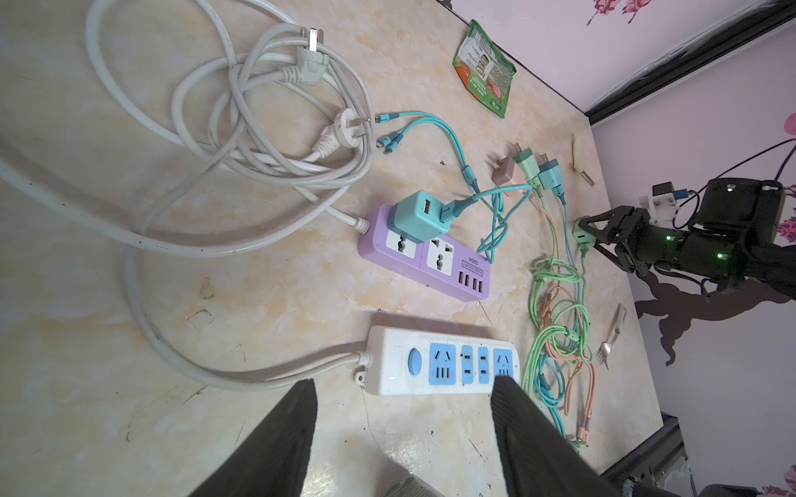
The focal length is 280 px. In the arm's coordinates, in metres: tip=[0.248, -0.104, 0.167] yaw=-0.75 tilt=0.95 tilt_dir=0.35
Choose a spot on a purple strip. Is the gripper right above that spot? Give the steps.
Purple strip: at (424, 258)
Where the gripper would land: (292, 366)
Gap right in the image ≈ 0.110 m
Gap up in the image ≈ 0.092 m
Image right, in the arm's axes = (cos(yaw), sin(yaw)) = (cos(-0.75), sin(-0.75)) = (0.732, -0.682)
Image up, in the arm's axes = (-sin(yaw), cos(yaw)) = (0.682, 0.732)
Move = gap right × image right + gap up × image up = 0.110 × (0.732, -0.682) + 0.092 × (0.682, 0.732) = (0.143, -0.008) m
New position = tip + move = (0.248, -0.104) + (0.143, -0.008) = (0.391, -0.112) m
Distance to move = √(0.143² + (-0.008)²) = 0.143 m
Lined up (within 0.02 m)? 0.143 ≥ 0.02, so no
